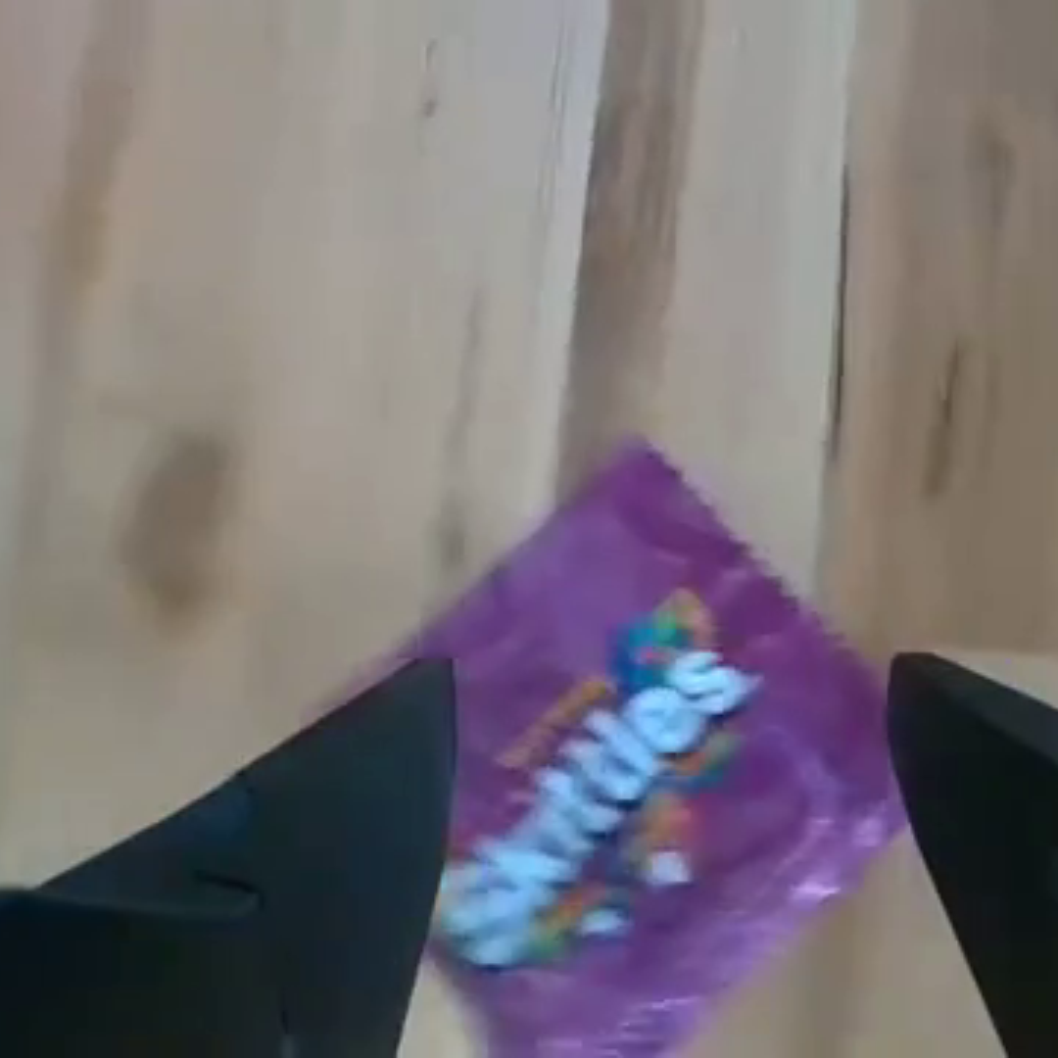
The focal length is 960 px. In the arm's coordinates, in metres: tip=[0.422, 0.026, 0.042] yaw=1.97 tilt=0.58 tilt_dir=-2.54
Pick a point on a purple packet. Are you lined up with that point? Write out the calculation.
Purple packet: pixel (677, 806)
Spot straight below the gripper: (702, 705)
Gap right in the picture ≈ -0.004 m
Gap up in the picture ≈ -0.015 m
Picture right, in the arm's axes = (cos(yaw), sin(yaw)) = (cos(1.97), sin(1.97)) = (-0.389, 0.921)
Picture up, in the arm's axes = (-sin(yaw), cos(yaw)) = (-0.921, -0.389)
Move = gap right * picture right + gap up * picture up = -0.004 * (-0.389, 0.921) + (-0.015) * (-0.921, -0.389) = (0.015, 0.002) m
Target = tip + move = (0.422, 0.026) + (0.015, 0.002) = (0.437, 0.028) m
Distance to move = sqrt(0.015^2 + 0.002^2) = 0.015 m
Lined up (within 0.02 m)? 0.015 < 0.02, so yes
